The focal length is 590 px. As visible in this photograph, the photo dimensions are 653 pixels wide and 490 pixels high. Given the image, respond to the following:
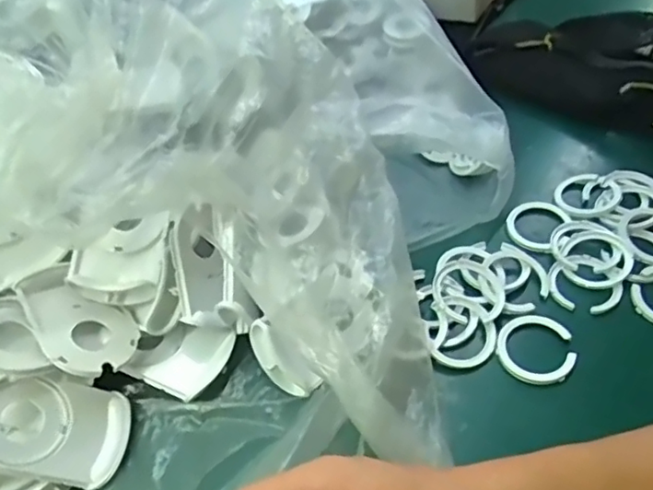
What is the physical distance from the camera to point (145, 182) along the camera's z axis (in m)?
0.345

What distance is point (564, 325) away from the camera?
0.394 m

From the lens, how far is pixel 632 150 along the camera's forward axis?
0.518 m

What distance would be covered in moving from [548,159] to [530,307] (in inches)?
6.68

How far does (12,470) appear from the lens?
33.5 cm

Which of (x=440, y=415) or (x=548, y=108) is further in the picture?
(x=548, y=108)

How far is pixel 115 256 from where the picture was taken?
0.398 meters

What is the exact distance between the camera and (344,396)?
0.345 metres

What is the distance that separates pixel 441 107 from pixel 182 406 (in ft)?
1.147

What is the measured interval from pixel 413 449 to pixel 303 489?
8.6cm

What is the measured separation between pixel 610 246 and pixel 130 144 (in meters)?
0.347

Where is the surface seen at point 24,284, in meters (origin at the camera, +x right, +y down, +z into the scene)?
(-0.187, 0.024, 0.381)

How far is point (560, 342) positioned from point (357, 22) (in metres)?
0.372

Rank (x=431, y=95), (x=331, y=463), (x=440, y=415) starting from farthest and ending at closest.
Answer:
1. (x=431, y=95)
2. (x=440, y=415)
3. (x=331, y=463)

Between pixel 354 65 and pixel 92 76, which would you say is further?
pixel 354 65

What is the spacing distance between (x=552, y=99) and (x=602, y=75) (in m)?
0.050

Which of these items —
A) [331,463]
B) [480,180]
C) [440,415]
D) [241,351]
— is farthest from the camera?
[480,180]

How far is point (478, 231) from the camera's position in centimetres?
46.0

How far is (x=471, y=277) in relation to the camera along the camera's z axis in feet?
1.413

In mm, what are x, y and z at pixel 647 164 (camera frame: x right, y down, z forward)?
(276, -69, 489)

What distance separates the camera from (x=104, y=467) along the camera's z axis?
1.196ft

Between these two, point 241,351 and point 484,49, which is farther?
point 484,49

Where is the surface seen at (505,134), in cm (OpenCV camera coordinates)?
(14.9, -9.2, 48.1)
